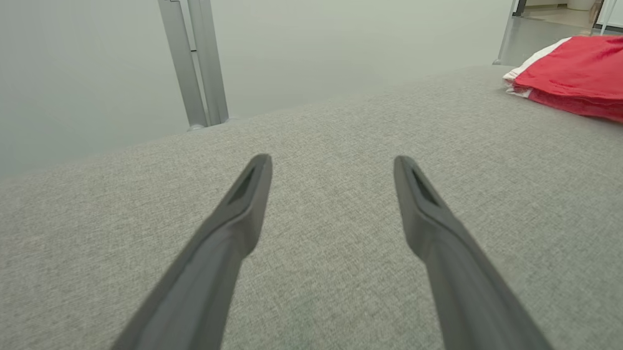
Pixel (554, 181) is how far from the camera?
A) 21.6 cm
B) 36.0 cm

A) 21.6 cm

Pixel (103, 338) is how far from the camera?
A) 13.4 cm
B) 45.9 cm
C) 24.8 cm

A) 13.4 cm

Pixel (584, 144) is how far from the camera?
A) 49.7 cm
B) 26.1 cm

B) 26.1 cm

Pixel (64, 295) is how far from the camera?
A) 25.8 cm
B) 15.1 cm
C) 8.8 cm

B) 15.1 cm

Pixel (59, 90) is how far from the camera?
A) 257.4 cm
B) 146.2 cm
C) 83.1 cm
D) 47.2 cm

D) 47.2 cm

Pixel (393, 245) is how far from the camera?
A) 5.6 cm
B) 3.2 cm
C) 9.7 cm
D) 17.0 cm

D) 17.0 cm

